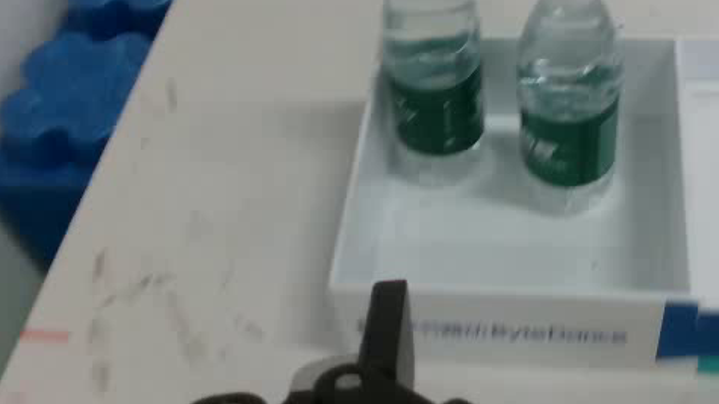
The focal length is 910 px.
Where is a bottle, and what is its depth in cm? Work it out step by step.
Position in the image: (571, 53)
Opposite edges: (518, 79), (621, 79)
Span in pixels = 621 - 518 = 103 px
Actual span ≈ 5.7 cm
Distance from the camera = focal length * actual span / span in pixels = 910 * 5.7 / 103 = 50.4 cm
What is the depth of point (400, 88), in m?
0.548
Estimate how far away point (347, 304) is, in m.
0.491
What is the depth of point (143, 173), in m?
0.652
